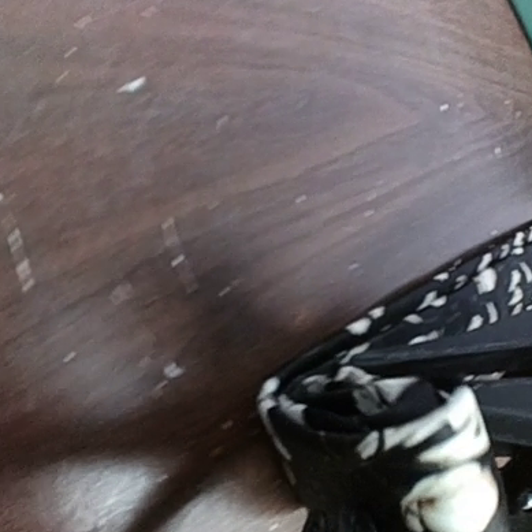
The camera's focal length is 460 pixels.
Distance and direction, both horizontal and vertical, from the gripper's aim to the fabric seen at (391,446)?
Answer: 0.9 centimetres right, 3.0 centimetres up
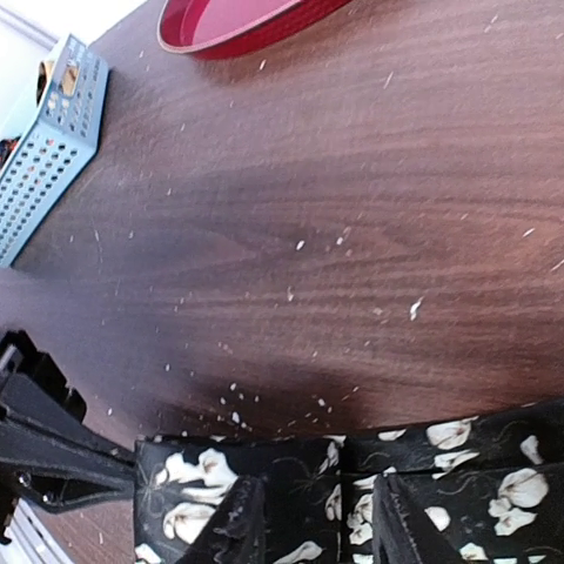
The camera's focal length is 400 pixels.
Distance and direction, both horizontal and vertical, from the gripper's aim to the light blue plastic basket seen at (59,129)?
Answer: 25.2 centimetres left, 9.6 centimetres up
